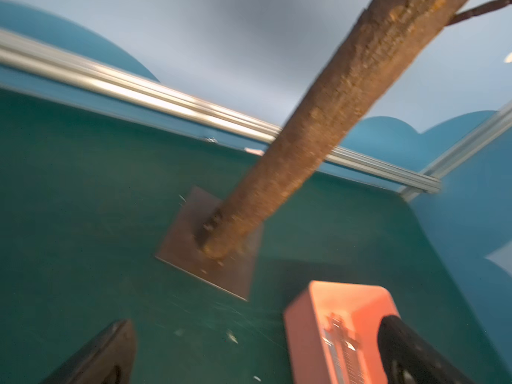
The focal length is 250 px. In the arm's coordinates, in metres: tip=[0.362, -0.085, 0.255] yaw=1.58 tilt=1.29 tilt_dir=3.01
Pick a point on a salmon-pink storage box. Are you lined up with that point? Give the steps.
Salmon-pink storage box: pixel (360, 303)
Where the gripper would land if lowered vertically: below the picture
Offset right in the picture ≈ 0.291 m
Offset up in the picture ≈ 0.110 m
Picture right, in the arm's axes = (cos(yaw), sin(yaw)) = (cos(1.58), sin(1.58)) = (-0.009, 1.000)
Picture up, in the arm's axes = (-sin(yaw), cos(yaw)) = (-1.000, -0.009)
Move = offset right * picture right + offset up * picture up = 0.291 * (-0.009, 1.000) + 0.110 * (-1.000, -0.009) = (-0.113, 0.290) m
New position = tip + move = (0.362, -0.085) + (-0.113, 0.290) = (0.249, 0.205) m
Distance to move = sqrt((-0.113)^2 + 0.290^2) = 0.311 m
Lined up (within 0.02 m)? 0.311 >= 0.02, so no
